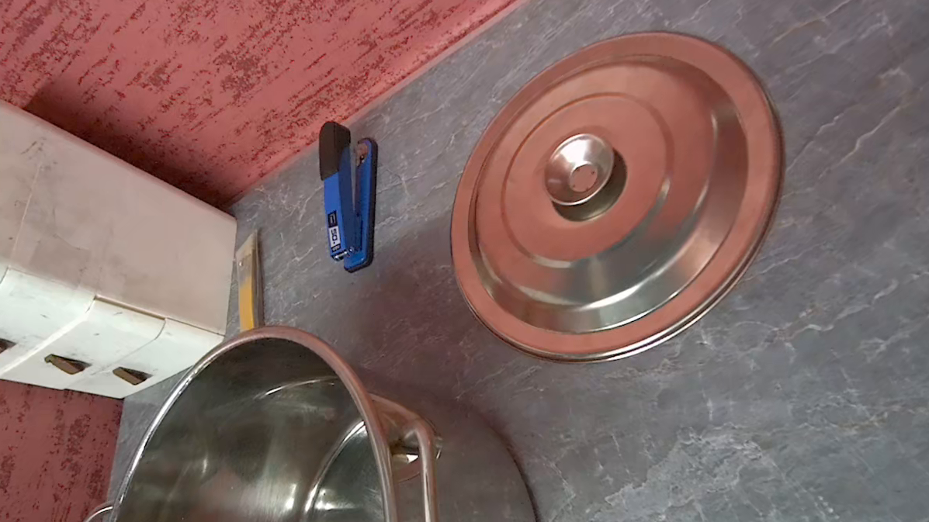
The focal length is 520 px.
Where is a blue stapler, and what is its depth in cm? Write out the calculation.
Position in the image: (345, 161)
Edge pixels: (347, 129), (347, 270)
Apparent span = 270 - 129 = 141 px
True span ≈ 14.8 cm
Depth = focal length · true span / apparent span = 520 · 14.8 / 141 = 54.6 cm
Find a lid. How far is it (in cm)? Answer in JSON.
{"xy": [625, 167], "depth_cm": 38.9}
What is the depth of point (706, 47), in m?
0.397
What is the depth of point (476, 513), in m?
0.305
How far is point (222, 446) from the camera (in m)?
0.410
